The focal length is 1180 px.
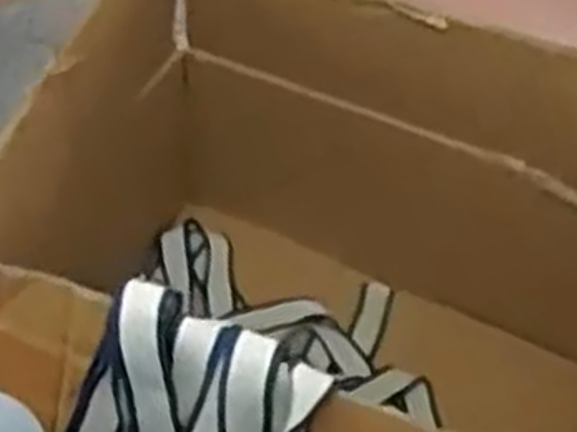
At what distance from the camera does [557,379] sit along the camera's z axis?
124.4 centimetres

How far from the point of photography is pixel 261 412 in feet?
2.718

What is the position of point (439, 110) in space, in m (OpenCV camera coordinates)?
(0.138, -0.096, 1.087)

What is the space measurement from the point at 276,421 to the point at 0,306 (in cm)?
22.1

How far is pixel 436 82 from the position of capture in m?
1.046

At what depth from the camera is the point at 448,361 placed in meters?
1.292

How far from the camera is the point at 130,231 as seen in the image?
52.38 inches

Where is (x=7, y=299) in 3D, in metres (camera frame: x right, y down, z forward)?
(-0.203, 0.061, 0.845)

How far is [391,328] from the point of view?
1321mm

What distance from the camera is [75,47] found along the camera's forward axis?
36.74 inches

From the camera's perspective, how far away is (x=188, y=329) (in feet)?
2.675

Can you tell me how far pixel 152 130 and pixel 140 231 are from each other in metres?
0.163

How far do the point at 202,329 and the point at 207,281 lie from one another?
1.785ft

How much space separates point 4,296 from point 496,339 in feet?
2.073

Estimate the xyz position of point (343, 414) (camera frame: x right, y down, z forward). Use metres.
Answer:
(0.037, 0.134, 0.791)

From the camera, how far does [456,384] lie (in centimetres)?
127.1
